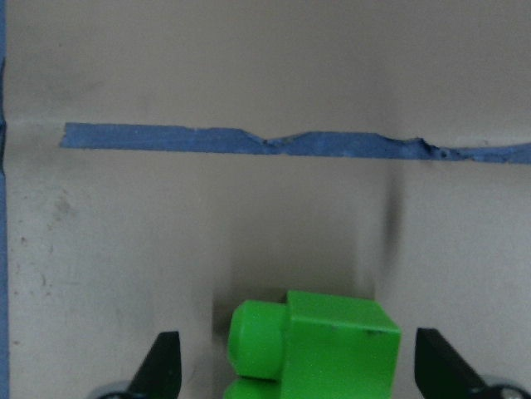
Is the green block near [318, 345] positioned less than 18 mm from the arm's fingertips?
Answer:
No
